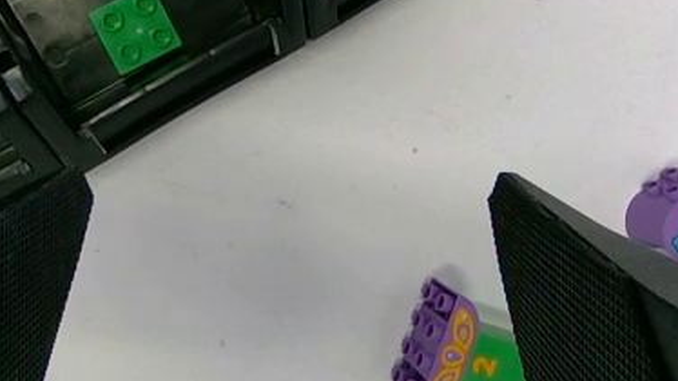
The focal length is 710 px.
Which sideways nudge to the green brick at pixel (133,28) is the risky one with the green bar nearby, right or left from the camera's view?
Right

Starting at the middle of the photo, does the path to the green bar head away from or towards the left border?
Away from

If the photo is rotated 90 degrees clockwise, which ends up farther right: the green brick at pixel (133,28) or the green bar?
The green brick

